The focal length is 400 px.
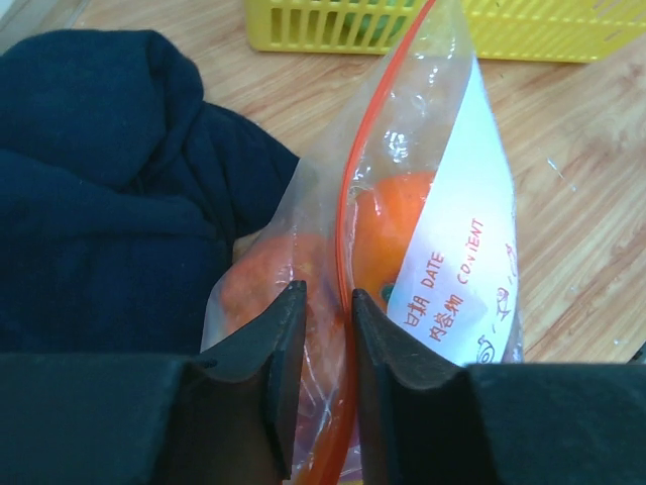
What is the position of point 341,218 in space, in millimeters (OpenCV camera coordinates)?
(4, -10, 140)

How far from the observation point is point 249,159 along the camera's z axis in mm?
282

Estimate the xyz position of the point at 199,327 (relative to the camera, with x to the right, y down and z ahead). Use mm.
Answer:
(-78, 49, 237)

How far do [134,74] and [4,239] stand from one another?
0.396ft

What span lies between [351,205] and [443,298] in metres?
0.047

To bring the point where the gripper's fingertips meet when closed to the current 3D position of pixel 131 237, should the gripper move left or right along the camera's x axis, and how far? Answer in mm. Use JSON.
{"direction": "left", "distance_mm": 99}

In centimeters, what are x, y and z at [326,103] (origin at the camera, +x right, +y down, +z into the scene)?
(-0.2, -12.5, 34.6)

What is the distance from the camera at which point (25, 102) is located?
0.614 ft

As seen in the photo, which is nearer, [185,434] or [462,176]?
[185,434]

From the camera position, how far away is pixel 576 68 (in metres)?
0.427

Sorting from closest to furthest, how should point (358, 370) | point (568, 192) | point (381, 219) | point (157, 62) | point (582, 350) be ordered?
point (358, 370), point (381, 219), point (157, 62), point (582, 350), point (568, 192)

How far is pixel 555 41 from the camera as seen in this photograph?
0.371 metres

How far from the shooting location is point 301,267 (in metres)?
0.149

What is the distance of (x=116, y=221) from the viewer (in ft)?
0.606

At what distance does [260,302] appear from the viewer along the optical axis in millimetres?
152

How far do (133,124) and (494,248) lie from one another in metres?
0.196

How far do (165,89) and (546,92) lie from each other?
0.372 metres

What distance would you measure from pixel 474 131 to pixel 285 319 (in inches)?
4.54

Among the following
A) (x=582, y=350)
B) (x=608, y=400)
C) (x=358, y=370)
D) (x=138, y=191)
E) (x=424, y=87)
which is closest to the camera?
(x=608, y=400)

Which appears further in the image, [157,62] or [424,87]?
[157,62]

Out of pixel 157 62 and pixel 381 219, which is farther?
pixel 157 62

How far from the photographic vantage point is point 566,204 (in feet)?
1.227

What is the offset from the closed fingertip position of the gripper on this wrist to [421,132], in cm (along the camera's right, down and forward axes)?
(3.8, -6.4, 1.1)

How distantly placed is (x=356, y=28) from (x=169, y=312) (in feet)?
0.857

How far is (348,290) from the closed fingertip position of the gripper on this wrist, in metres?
0.018

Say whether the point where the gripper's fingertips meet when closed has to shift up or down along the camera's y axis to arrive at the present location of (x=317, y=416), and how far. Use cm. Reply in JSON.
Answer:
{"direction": "down", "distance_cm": 3.5}

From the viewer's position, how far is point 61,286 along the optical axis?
0.180m
